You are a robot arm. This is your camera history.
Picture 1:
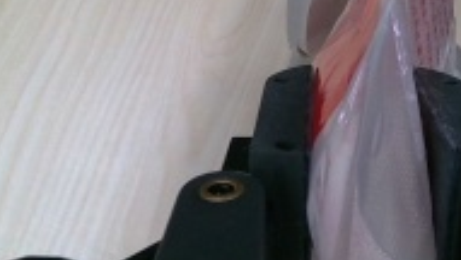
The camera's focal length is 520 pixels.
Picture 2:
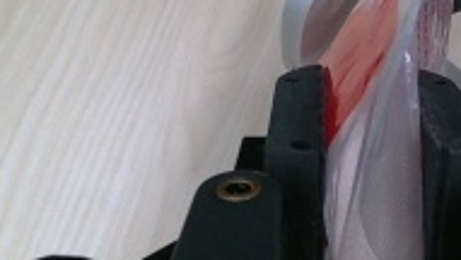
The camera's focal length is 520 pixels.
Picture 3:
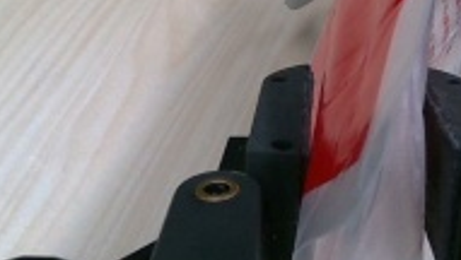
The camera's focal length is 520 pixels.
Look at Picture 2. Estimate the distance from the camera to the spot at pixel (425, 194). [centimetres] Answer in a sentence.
Looking through the camera, the spot at pixel (425, 194) is about 8.5 centimetres away.

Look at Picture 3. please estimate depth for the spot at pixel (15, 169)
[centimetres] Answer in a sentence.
Measured from the camera, the spot at pixel (15, 169) is 28.0 centimetres away.

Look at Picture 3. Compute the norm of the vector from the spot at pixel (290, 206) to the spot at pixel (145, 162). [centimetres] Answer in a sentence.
Going straight from the spot at pixel (290, 206) to the spot at pixel (145, 162) covers 21.1 centimetres.

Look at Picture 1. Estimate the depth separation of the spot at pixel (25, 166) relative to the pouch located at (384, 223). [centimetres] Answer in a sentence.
Seen from the camera, the spot at pixel (25, 166) lies further off than the pouch located at (384, 223) by about 27.8 centimetres.

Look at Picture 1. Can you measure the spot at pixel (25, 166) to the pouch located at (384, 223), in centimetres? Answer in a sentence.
The real-world distance between the spot at pixel (25, 166) and the pouch located at (384, 223) is approximately 31.8 centimetres.

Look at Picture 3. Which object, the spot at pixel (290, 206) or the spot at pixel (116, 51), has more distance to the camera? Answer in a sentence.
In terms of distance to the camera, between the spot at pixel (290, 206) and the spot at pixel (116, 51) the larger belongs to the spot at pixel (116, 51).

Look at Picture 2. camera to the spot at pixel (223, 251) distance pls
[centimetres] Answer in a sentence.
The spot at pixel (223, 251) is at a depth of 6.6 centimetres.

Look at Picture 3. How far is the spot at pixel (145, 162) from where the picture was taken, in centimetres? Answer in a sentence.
The spot at pixel (145, 162) lies at roughly 28.9 centimetres from the camera.

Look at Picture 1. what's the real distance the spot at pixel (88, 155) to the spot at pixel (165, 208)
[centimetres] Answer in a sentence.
The 3D distance between the spot at pixel (88, 155) and the spot at pixel (165, 208) comes to 6.3 centimetres.

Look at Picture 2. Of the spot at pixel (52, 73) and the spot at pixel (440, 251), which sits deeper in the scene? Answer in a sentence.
Of the spot at pixel (52, 73) and the spot at pixel (440, 251), the one farther from the camera is the spot at pixel (52, 73).

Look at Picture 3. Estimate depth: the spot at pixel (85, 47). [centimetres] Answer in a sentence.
The spot at pixel (85, 47) appears at a camera distance of 32.2 centimetres.

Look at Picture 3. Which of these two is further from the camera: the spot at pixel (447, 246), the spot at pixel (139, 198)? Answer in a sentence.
Of the spot at pixel (447, 246) and the spot at pixel (139, 198), the one farther from the camera is the spot at pixel (139, 198).

